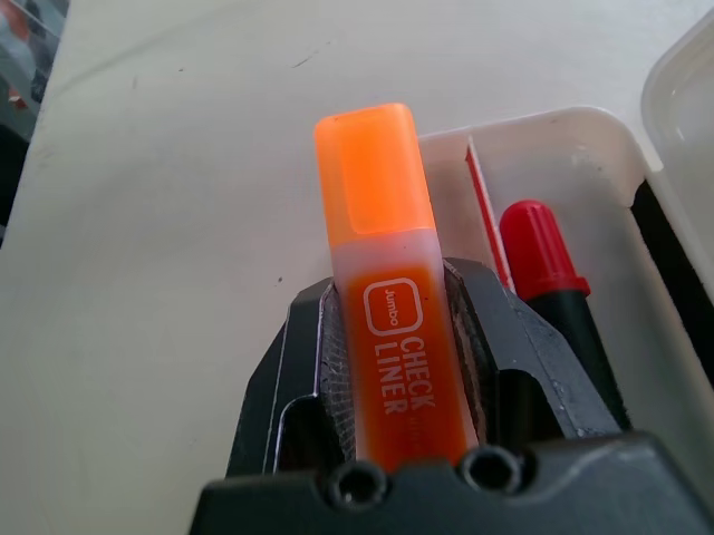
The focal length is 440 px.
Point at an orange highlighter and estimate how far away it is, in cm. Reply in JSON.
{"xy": [413, 415], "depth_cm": 8.5}
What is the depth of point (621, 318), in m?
0.130
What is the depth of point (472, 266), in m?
0.092
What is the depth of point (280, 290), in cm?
15.0
